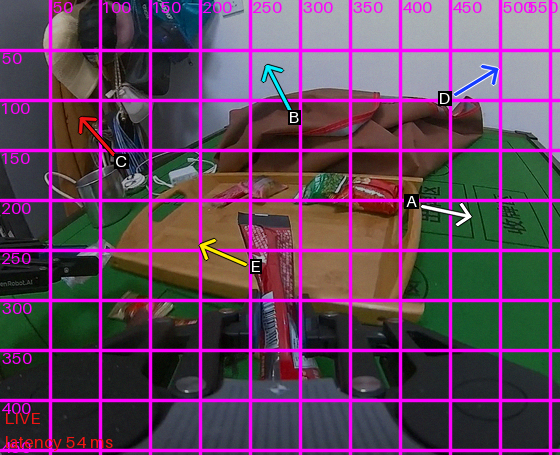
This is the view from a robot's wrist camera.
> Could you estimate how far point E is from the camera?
Approximately 361 millimetres.
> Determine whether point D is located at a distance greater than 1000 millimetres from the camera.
No
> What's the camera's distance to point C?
It's about 849 millimetres away.
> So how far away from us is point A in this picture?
Its depth is about 339 millimetres.
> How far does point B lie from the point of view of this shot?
I'd estimate 885 millimetres.
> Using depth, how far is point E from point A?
350 millimetres
